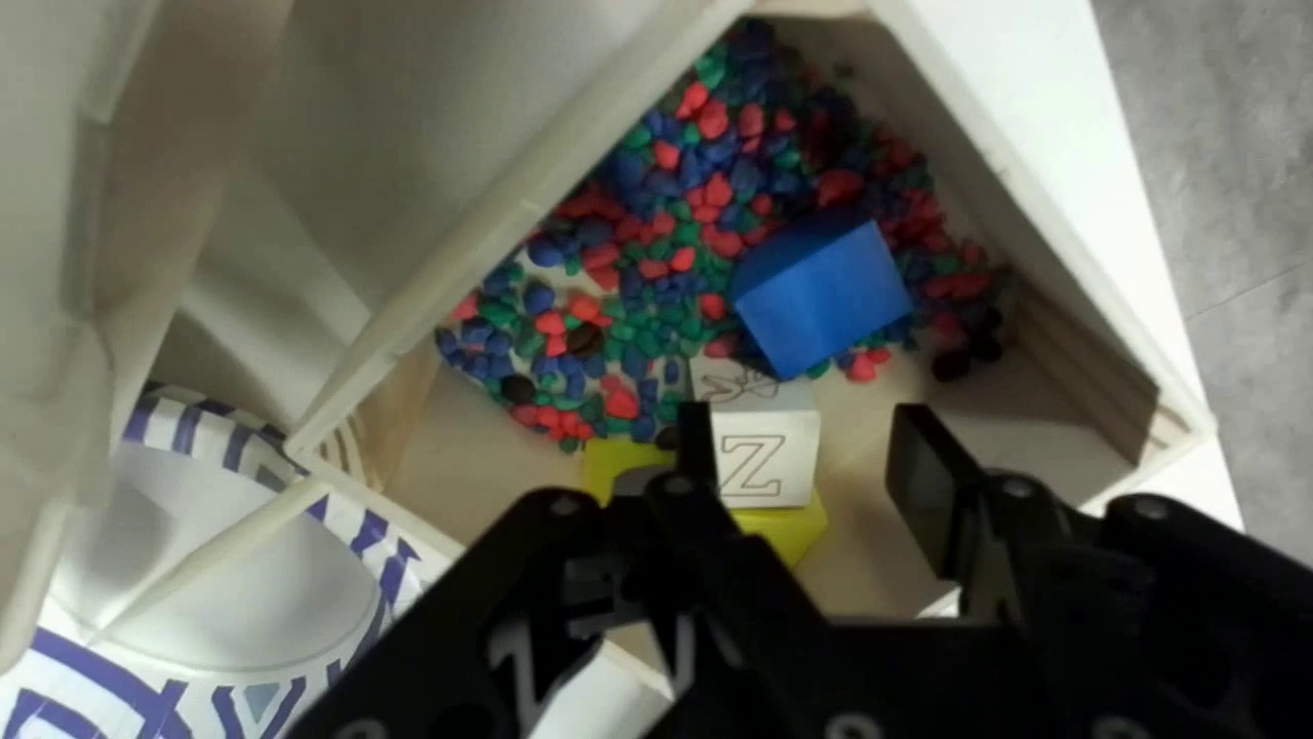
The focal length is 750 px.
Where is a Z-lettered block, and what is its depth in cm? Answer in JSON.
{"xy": [763, 409], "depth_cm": 17.8}
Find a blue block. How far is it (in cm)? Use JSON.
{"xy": [818, 294], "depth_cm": 17.3}
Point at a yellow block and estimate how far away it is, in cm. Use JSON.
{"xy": [791, 527], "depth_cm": 19.6}
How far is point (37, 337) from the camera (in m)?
0.138
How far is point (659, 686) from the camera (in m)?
0.180
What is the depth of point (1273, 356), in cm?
115.8
